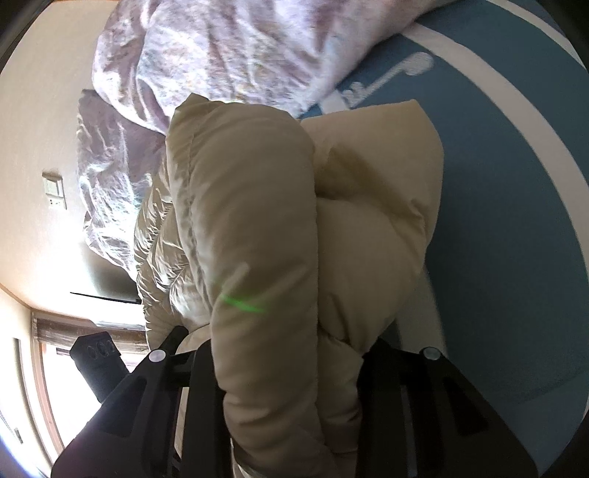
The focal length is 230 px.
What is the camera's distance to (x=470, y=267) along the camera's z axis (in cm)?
9.9

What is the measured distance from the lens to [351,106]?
0.181 m

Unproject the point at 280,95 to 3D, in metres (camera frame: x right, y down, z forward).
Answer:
(-0.014, -0.159, 0.214)

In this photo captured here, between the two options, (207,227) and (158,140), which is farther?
(158,140)

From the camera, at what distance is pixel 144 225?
155mm

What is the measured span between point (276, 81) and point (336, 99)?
6.6 centimetres

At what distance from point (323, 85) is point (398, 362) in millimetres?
245

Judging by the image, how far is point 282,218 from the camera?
0.061m

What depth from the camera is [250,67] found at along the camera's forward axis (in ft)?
0.590

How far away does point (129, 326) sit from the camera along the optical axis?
1609mm

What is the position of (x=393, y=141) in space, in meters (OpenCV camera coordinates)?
(0.038, -0.038, 0.075)

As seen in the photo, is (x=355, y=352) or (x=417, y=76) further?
(x=417, y=76)

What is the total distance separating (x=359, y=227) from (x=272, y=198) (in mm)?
31

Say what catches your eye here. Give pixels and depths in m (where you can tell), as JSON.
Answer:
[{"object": "duvet", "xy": [221, 54], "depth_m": 0.161}, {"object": "jacket", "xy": [257, 239], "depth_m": 0.058}, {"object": "bedsheet", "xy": [515, 220]}]

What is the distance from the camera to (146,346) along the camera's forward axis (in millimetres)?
1787

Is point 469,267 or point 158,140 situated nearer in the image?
point 469,267

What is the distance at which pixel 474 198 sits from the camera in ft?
0.329

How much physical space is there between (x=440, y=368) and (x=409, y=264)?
0.139 ft
